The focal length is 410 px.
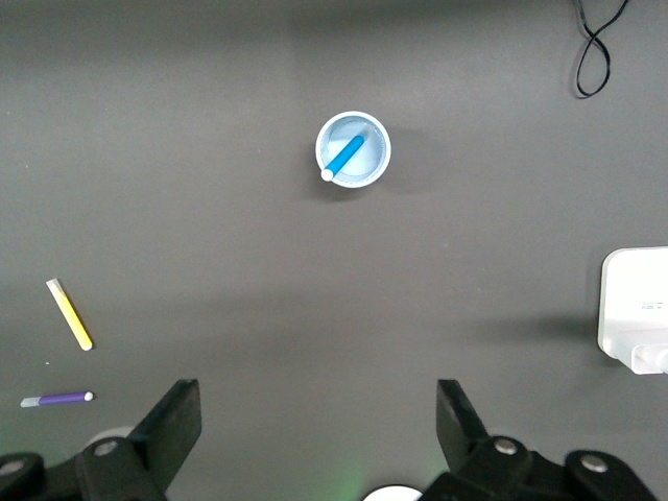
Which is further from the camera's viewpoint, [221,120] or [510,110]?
[221,120]

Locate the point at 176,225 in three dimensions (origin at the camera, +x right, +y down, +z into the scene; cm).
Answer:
(-25.3, -4.1, 63.8)

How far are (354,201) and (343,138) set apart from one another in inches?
3.66

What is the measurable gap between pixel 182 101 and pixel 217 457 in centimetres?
61.0

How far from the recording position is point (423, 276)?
616 millimetres

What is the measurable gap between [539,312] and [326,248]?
1.111ft

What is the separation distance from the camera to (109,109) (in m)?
0.606

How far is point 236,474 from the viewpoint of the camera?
0.731 meters

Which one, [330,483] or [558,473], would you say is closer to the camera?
[558,473]

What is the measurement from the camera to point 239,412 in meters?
0.702

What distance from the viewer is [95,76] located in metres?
0.598

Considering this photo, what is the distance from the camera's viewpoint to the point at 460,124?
0.563 metres

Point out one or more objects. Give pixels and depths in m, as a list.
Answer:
- marker [343,157]: 0.504 m
- cup [371,142]: 0.560 m

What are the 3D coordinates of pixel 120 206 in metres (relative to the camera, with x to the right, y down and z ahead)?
(-0.345, -0.073, 0.639)

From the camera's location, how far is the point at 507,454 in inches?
3.96

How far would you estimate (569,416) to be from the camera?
645 mm

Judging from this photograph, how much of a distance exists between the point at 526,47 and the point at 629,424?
0.597 m

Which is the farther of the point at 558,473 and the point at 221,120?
the point at 221,120
